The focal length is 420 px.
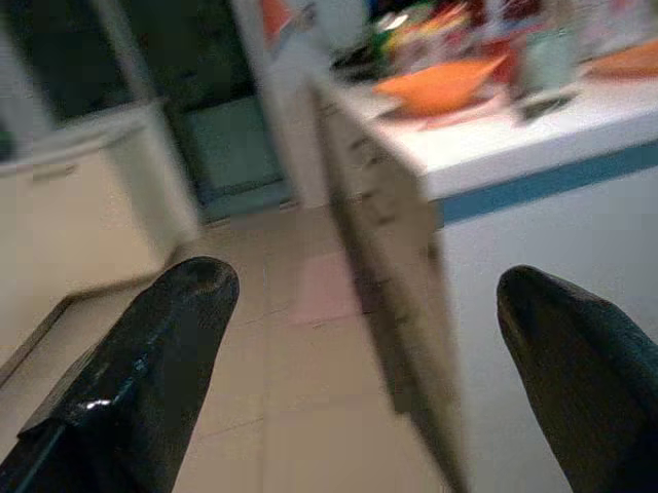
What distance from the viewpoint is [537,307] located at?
0.279ft

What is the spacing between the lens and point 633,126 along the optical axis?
45.5cm

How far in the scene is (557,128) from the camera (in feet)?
1.545

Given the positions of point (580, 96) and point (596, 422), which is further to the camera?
point (580, 96)

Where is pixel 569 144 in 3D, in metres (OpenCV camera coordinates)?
(0.257, -0.112, 0.453)

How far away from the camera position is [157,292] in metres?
0.079

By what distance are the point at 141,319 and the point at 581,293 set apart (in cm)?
8.0

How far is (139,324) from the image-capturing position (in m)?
0.070

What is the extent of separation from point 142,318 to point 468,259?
49.2 cm

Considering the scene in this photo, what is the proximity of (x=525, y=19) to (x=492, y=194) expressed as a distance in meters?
0.522

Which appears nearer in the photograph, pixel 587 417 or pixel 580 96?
pixel 587 417

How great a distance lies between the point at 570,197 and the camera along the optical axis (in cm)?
49.9

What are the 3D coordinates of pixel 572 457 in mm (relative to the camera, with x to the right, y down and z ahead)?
(43, 38, 74)

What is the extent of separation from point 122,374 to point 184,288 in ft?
0.075

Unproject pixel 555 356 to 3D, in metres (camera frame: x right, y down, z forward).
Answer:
(0.042, 0.021, 0.078)

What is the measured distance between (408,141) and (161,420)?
537mm

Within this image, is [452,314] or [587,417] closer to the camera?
[587,417]

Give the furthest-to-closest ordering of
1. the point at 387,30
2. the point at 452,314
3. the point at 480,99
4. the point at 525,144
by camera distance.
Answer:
the point at 387,30 → the point at 480,99 → the point at 452,314 → the point at 525,144

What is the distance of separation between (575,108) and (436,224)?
0.237 metres

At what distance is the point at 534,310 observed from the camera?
86mm

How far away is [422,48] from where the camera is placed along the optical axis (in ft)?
2.644

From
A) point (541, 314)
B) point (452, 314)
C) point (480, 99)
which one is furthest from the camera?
point (480, 99)

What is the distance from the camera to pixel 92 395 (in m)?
0.058
